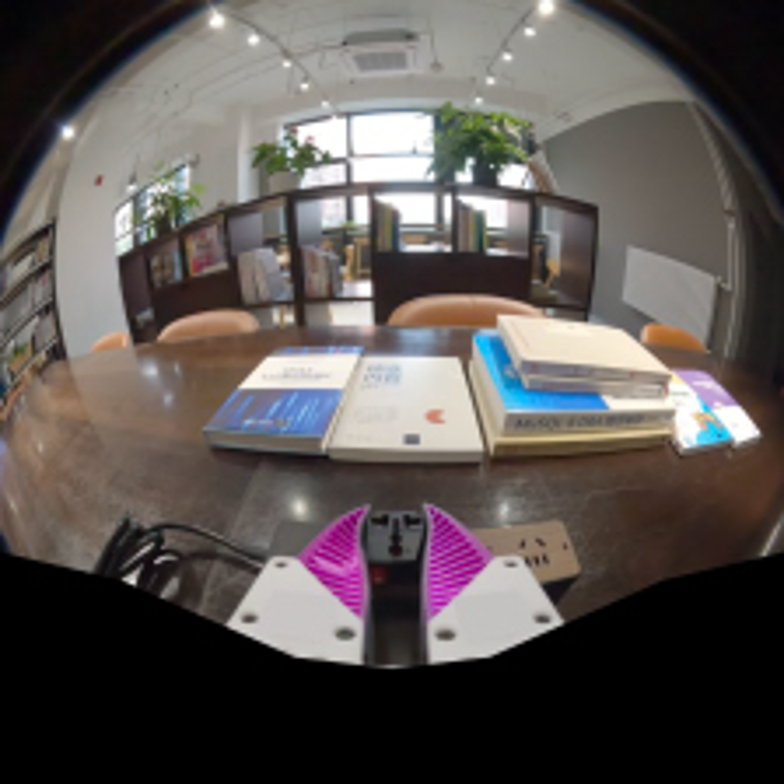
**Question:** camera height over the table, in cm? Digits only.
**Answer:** 22.0

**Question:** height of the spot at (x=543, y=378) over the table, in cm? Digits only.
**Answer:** 7.0

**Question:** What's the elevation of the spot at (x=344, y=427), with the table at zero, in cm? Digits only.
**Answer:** 1.8

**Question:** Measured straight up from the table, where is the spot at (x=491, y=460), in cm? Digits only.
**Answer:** 0.0

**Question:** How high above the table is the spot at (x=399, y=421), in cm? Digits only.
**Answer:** 1.9

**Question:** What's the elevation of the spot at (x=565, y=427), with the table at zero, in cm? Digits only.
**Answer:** 3.3

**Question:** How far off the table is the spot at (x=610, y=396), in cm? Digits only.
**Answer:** 5.4

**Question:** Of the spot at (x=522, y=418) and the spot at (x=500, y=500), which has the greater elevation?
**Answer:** spot at (x=522, y=418)

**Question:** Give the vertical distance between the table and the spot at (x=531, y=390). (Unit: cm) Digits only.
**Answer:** 5.6

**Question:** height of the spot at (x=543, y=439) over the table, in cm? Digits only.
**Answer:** 2.2

